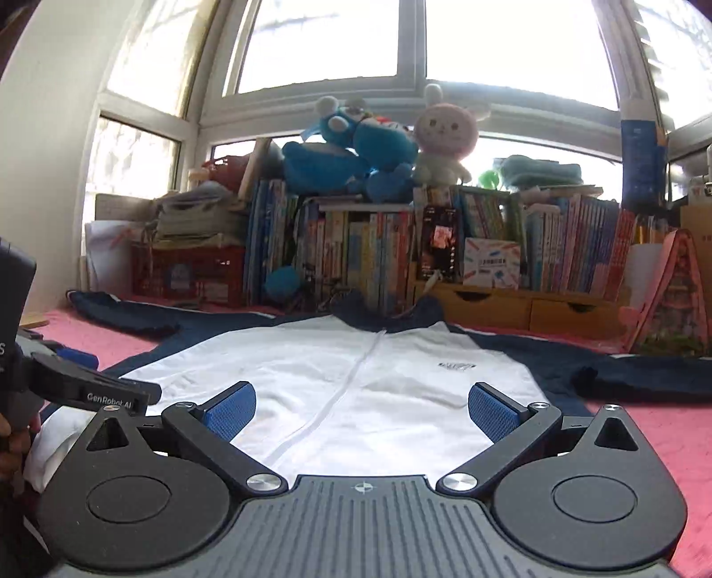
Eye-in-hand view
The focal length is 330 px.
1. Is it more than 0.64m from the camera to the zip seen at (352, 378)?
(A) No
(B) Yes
(A) No
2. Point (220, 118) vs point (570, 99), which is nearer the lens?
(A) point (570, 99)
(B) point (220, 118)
(A) point (570, 99)
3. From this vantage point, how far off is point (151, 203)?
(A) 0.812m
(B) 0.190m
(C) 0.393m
(A) 0.812m
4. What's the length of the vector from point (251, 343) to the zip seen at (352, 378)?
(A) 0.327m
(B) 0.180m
(B) 0.180m
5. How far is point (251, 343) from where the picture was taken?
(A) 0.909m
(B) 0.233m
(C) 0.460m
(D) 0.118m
(C) 0.460m
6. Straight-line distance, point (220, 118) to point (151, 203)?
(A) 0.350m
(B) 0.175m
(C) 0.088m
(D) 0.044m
(A) 0.350m
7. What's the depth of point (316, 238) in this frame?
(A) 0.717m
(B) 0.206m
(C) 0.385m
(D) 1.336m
(A) 0.717m
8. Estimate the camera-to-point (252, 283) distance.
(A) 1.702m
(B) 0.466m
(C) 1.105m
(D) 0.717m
(D) 0.717m
